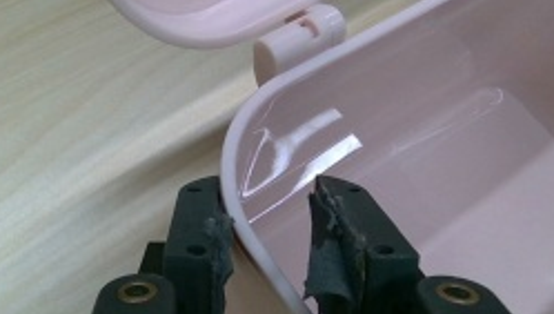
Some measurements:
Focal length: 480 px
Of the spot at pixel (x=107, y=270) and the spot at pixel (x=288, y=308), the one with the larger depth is the spot at pixel (x=107, y=270).
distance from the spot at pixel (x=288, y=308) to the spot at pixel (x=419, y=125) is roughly 18.8 centimeters
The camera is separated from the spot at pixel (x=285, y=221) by 22.1 centimeters.
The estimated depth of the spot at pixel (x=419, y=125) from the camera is 25.8 centimeters.
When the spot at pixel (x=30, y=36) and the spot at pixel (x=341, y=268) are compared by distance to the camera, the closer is the spot at pixel (x=341, y=268).
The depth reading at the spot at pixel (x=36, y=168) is 21.2 centimeters.
